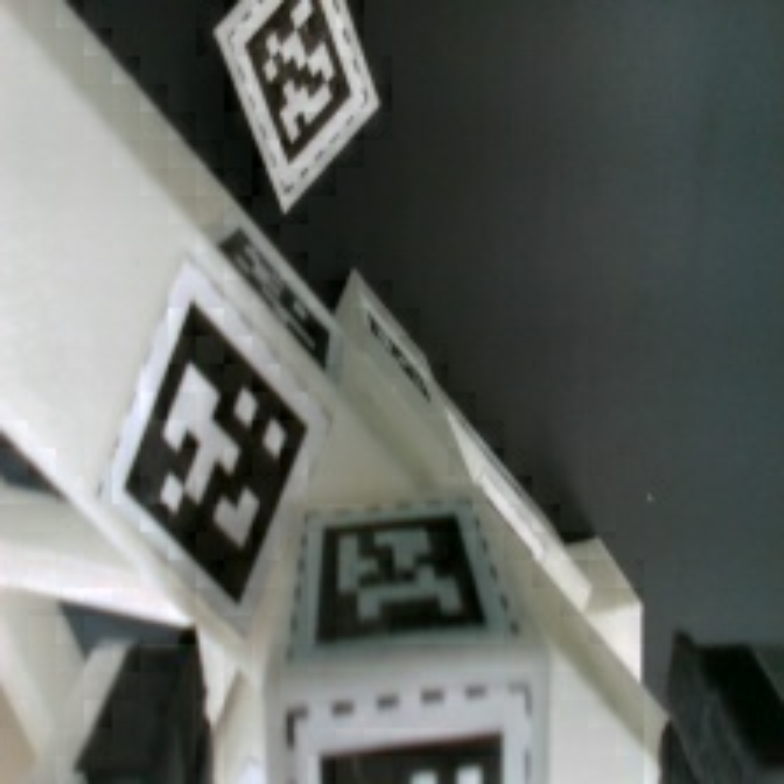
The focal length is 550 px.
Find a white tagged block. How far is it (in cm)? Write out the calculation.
Location: (302, 82)
Edge pixels: (245, 111), (366, 66)
Size in the image = √((366 - 245)² + (111 - 66)²) = 129 px
Actual size ≈ 3.2 cm
Depth = focal length × actual size / size in the image = 550 × 3.2 / 129 = 13.6 cm
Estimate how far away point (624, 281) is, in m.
0.192
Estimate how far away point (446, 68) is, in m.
0.176
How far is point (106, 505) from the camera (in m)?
0.084
